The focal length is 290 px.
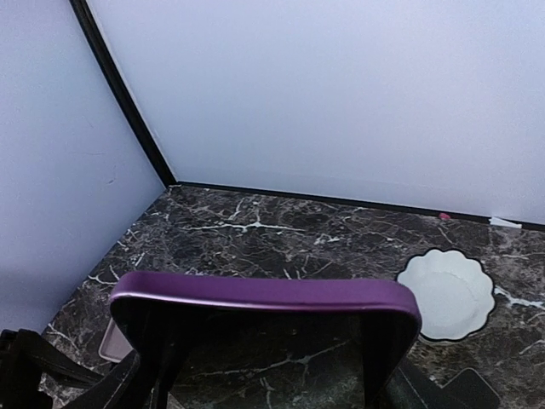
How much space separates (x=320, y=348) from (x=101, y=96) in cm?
79.3

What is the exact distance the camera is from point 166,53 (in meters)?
0.54

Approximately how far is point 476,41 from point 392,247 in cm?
33.5

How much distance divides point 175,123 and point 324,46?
424 millimetres

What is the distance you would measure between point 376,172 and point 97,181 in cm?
65.8

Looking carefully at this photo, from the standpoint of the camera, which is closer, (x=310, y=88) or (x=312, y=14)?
(x=312, y=14)

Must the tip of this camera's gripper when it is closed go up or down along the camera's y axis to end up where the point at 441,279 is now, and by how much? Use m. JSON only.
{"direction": "down", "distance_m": 0.052}

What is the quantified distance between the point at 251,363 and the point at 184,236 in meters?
0.57

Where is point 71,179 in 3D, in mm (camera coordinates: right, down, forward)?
(-474, -63, 606)

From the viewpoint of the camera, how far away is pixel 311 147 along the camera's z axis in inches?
21.06

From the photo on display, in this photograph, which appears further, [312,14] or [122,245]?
[122,245]

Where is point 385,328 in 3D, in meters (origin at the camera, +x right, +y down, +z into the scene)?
(0.026, 0.026, 0.055)

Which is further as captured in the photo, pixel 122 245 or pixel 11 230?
pixel 122 245

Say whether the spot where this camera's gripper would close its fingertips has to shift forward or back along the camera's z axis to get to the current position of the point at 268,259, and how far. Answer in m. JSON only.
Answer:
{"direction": "forward", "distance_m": 0.404}

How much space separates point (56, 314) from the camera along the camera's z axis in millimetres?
534

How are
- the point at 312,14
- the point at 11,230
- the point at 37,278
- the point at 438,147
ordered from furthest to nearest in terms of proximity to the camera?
the point at 37,278, the point at 11,230, the point at 438,147, the point at 312,14

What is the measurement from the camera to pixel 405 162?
454 mm

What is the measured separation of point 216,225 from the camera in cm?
61.1

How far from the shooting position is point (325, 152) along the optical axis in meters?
0.53

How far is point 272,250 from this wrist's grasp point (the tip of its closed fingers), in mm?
419

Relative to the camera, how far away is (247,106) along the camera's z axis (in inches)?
21.36

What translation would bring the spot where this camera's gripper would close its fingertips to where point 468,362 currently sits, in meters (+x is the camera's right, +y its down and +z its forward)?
(0.251, 0.142, 0.169)

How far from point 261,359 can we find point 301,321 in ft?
0.07

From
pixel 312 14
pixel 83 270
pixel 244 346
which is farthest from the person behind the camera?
pixel 83 270

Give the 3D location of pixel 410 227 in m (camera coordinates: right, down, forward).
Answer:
(0.247, 0.037, 0.452)

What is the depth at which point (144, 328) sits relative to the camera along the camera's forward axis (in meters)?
0.06

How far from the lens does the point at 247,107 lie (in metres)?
0.54
